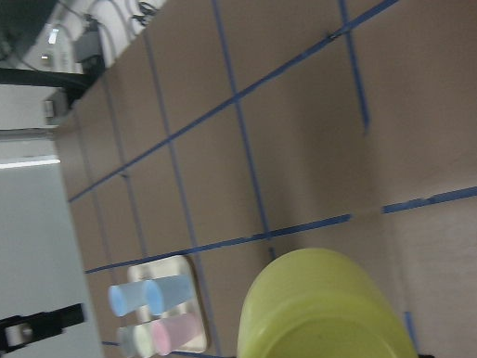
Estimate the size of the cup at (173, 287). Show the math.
Physical size ≈ 9.9 cm
Edge pixels: (145, 301), (190, 280)
Size in pixels = √((190 - 145)² + (301 - 280)²) = 50 px
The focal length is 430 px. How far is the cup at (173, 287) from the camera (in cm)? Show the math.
Depth = focal length × physical size / size in pixels = 430 × 9.9 / 50 = 85.1 cm
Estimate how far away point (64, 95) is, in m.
1.267
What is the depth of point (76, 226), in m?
1.410
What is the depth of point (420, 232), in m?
0.529
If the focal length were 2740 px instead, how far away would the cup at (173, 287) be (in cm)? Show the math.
Depth = focal length × physical size / size in pixels = 2740 × 9.9 / 50 = 542.5 cm
